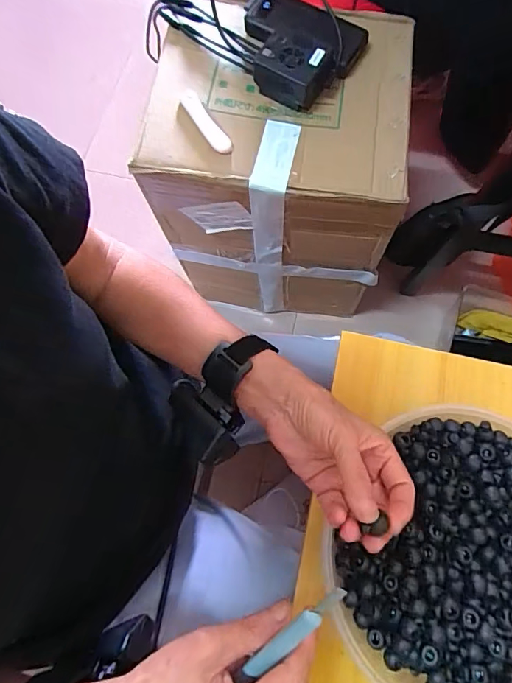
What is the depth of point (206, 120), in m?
0.525
